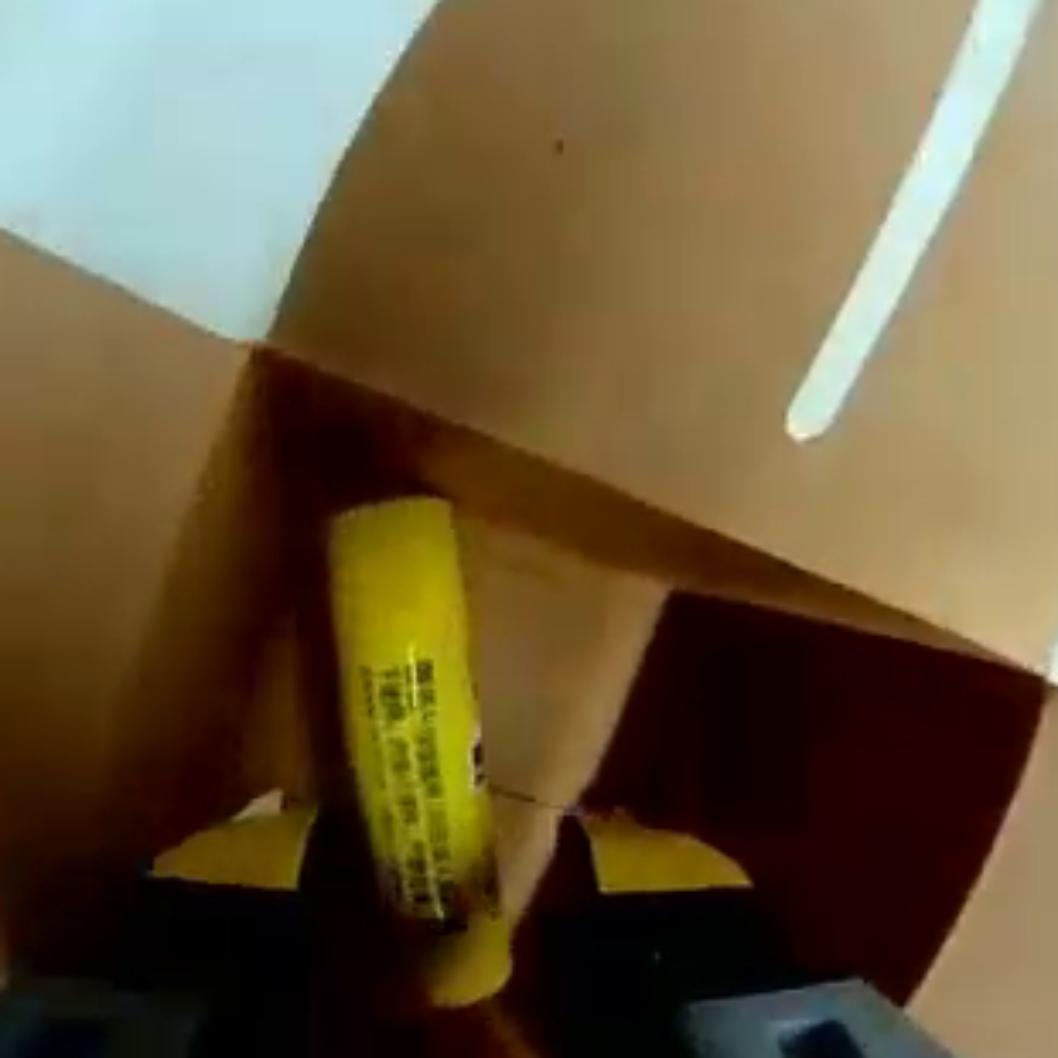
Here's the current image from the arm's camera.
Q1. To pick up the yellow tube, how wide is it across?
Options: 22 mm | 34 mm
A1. 22 mm

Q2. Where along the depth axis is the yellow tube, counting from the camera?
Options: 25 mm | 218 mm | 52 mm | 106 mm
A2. 106 mm

